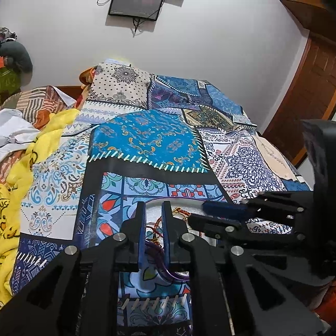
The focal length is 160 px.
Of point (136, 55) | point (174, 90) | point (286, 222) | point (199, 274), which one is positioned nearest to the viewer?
point (199, 274)

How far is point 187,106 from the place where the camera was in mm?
524

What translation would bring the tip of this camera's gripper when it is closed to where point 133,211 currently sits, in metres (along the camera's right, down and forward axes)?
(-0.032, 0.023, 0.066)

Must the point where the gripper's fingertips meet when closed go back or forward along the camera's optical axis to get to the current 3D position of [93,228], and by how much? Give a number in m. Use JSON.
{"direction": "forward", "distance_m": 0.032}

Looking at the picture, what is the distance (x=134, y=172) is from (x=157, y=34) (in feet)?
4.548

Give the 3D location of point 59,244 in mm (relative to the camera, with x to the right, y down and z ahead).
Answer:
(-136, 99, 150)

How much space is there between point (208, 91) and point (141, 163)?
718 millimetres

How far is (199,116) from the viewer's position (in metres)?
0.495

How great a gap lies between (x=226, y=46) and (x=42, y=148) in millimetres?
1709

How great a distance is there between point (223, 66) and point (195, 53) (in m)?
0.344

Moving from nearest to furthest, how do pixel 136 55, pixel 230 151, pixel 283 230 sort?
pixel 283 230 < pixel 230 151 < pixel 136 55

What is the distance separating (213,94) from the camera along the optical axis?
2.509 feet

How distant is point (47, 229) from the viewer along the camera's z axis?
0.531ft

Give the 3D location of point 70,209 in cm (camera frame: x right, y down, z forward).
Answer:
(-13.1, 5.8, 18.1)

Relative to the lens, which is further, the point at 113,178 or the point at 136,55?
the point at 136,55

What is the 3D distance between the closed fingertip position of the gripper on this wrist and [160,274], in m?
0.083

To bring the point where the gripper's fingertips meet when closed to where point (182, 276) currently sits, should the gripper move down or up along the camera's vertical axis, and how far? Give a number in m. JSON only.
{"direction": "down", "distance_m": 0.073}

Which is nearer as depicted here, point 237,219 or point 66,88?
point 237,219

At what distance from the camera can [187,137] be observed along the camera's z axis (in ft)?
1.107

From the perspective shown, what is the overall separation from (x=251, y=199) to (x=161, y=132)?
0.731 ft

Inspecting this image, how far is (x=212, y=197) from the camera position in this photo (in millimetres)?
249

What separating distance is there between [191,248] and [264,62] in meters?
2.116

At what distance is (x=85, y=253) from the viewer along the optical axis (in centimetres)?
6.3

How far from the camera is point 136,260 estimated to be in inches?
2.61

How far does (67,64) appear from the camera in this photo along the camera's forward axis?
3.196 ft

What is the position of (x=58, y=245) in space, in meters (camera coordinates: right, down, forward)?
(-0.137, 0.100, 0.149)

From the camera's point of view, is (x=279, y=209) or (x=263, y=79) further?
(x=263, y=79)
